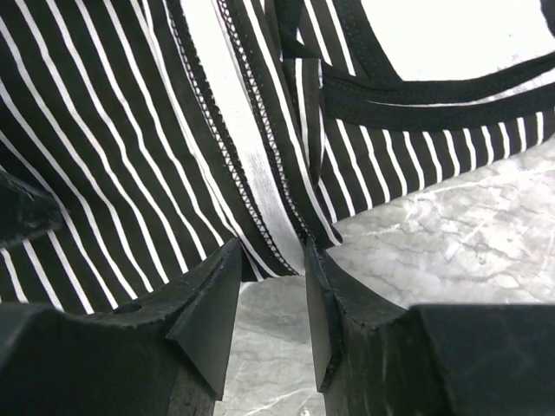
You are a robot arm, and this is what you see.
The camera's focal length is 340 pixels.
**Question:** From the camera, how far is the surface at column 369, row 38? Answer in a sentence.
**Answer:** The distance from the camera to the surface at column 369, row 38 comes out to 162 mm.

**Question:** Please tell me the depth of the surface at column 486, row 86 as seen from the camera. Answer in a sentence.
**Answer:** The depth of the surface at column 486, row 86 is 170 mm.

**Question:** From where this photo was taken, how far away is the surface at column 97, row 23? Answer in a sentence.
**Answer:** From where the picture was taken, the surface at column 97, row 23 is about 144 mm away.

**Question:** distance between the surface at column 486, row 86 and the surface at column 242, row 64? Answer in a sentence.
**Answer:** The distance of the surface at column 486, row 86 from the surface at column 242, row 64 is about 124 mm.

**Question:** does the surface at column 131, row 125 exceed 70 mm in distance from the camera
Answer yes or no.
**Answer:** yes

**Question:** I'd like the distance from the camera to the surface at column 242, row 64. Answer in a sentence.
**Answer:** The depth of the surface at column 242, row 64 is 135 mm.

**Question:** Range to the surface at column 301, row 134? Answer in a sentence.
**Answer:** In camera coordinates, the surface at column 301, row 134 has a depth of 154 mm.

